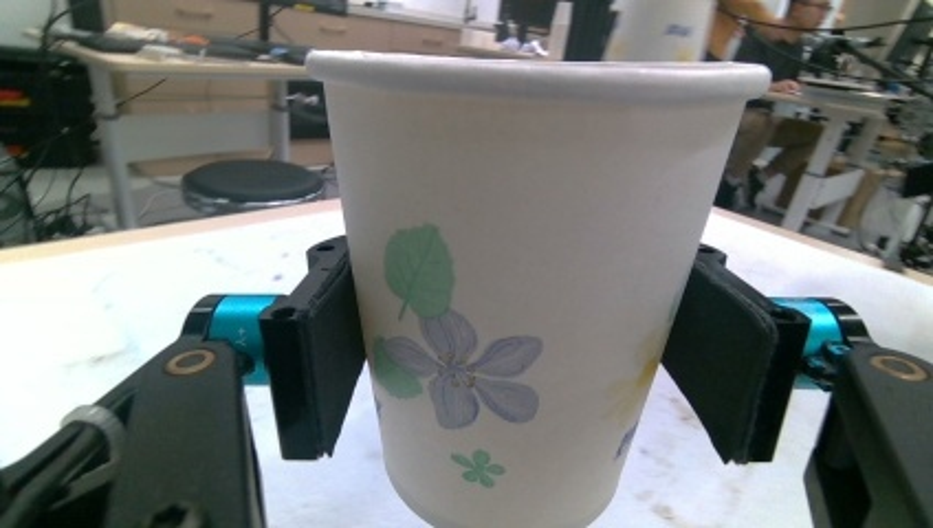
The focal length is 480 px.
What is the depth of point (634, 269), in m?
0.068
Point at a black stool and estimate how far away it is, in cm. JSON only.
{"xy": [234, 185], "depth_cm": 105.9}
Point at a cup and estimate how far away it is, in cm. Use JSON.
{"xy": [529, 170], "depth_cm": 5.9}
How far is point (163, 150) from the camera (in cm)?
161.0
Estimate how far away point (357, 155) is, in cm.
6.9
